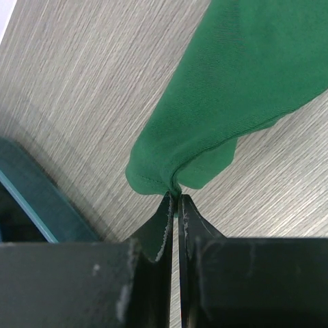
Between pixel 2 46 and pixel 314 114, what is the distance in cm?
36.3

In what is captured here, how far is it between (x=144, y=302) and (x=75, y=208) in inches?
12.19

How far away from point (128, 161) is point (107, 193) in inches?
1.93

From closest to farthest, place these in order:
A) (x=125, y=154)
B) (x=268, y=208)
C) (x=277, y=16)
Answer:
(x=277, y=16) → (x=268, y=208) → (x=125, y=154)

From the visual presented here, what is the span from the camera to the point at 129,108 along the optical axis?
0.902 feet

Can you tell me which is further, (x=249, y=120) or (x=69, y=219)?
(x=69, y=219)

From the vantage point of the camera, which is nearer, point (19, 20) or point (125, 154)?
point (125, 154)

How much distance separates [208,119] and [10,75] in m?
0.27

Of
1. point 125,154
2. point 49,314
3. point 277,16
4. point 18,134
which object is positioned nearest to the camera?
point 49,314

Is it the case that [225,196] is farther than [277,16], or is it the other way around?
[225,196]

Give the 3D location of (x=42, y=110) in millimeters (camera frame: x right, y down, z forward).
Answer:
(-145, -64, 333)

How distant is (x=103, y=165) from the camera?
304mm

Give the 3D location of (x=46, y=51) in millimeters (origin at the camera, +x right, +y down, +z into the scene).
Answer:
(-132, -128, 312)

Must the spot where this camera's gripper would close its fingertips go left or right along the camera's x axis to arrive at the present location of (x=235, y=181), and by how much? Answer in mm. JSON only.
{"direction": "right", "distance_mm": 56}

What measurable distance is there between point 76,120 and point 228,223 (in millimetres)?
200

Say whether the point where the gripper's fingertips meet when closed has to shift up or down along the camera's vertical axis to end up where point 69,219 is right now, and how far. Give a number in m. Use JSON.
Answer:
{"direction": "down", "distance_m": 0.042}

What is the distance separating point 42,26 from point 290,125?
28.7cm

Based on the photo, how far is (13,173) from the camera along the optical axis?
0.29 m

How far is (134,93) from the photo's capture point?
0.27 m

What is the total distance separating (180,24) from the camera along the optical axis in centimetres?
23.5

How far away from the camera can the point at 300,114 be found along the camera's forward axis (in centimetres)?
20.2

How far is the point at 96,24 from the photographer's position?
27.5cm

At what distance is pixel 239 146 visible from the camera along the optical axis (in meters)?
0.23

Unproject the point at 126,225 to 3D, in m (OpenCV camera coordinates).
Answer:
(-0.041, 0.068, 0.303)

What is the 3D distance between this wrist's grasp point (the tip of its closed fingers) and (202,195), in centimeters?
10.9

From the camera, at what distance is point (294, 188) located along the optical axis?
0.21 metres

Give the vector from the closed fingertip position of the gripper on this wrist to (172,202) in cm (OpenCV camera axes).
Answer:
(-0.4, -0.1, -2.2)
